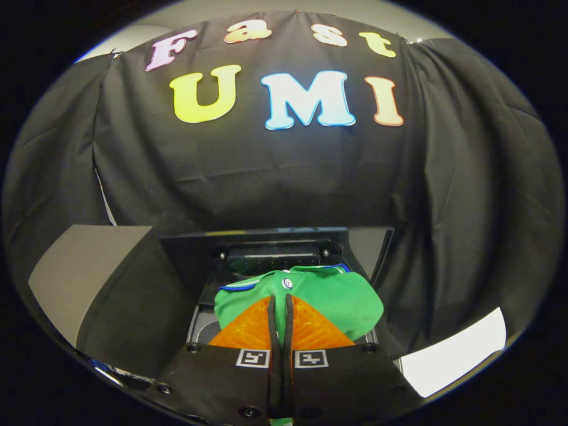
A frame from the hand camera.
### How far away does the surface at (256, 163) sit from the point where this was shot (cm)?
75.4

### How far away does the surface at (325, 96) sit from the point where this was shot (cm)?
60.8

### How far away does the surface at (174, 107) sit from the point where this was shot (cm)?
59.5

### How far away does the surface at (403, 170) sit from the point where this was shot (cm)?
77.6

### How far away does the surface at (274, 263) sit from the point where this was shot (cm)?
24.9

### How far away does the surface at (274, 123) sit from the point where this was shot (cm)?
68.3

